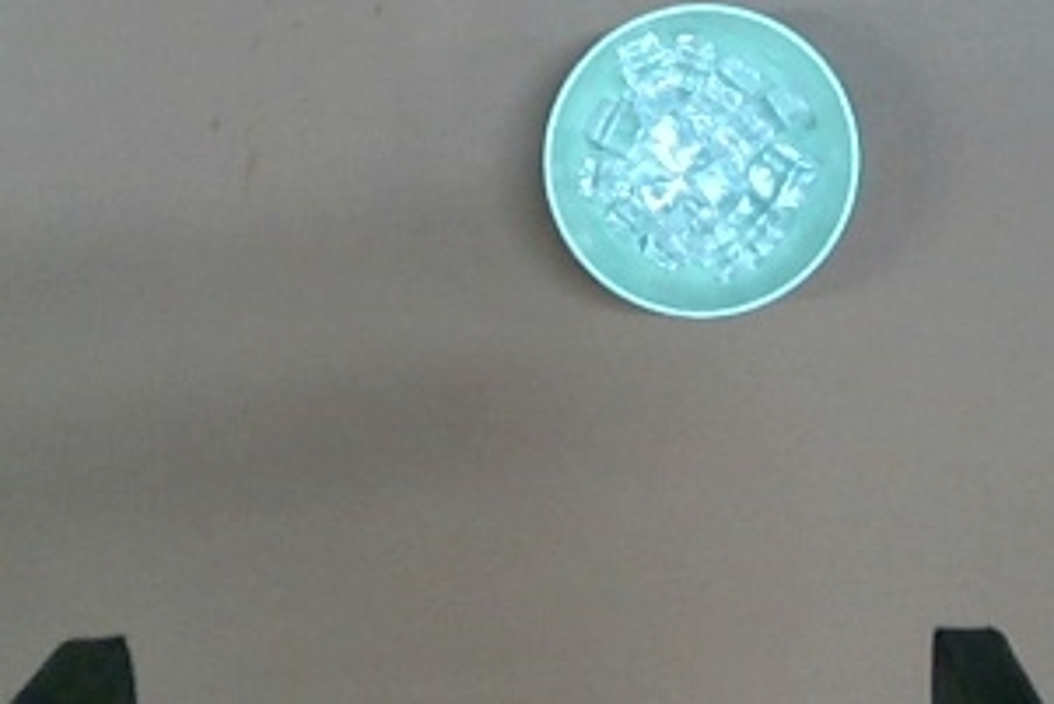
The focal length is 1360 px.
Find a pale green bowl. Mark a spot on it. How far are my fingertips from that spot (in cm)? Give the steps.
Where the fingertips would meet: pixel (535, 656), depth ≈ 16.4 cm
Pale green bowl: pixel (691, 295), depth ≈ 60.3 cm
Ahead = object depth - fingertip depth = 60.3 - 16.4 = 43.9 cm
Right of the fingertips ≈ 4.1 cm
Down from the fingertips ≈ -0.1 cm
Total distance = √(ahead² + right² + down²) = √(43.9² + 4.1² + (-0.1)²) = 44.1 cm
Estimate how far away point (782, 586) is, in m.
0.655
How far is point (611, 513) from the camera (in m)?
0.651
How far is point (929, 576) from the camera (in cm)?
65.4
